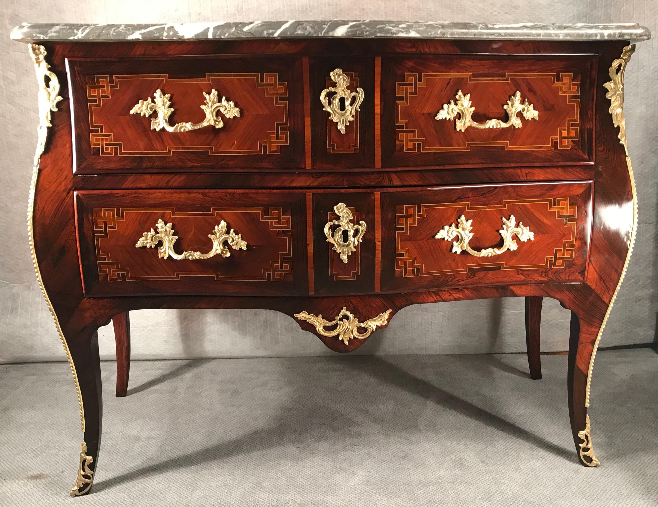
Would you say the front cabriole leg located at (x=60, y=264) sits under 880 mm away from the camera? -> no
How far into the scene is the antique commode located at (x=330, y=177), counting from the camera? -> 138.0 cm
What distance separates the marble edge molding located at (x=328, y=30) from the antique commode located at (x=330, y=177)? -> 25.9 cm
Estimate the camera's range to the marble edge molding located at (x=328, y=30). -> 129.8 cm
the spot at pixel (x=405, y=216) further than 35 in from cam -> yes
